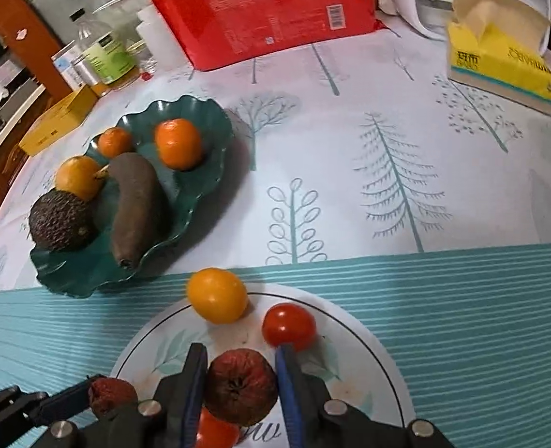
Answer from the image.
How far does the camera sit from the surface at [92, 95]? I need it in centimeters. Format: JSON
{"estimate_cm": 48.2}
How far does the camera sit from the surface at [361, 263]? I need it in centimeters. Format: JSON
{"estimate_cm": 17.0}
How far does the camera sit from the surface at [206, 138]? I need it in centimeters. Format: JSON
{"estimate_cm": 25.8}
How far does the camera sit from the surface at [273, 355]? I need it in centimeters. Format: JSON
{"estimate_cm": 15.1}
How far does the camera sit from the surface at [410, 156]? I need it in centimeters. Format: JSON
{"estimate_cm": 20.9}
How far does the camera sit from the surface at [233, 261]? I need it in centimeters. Format: JSON
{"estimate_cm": 19.2}
How far is the surface at [206, 138] away from the surface at [233, 261]? I need it in centimeters. Format: JSON
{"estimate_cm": 12.8}
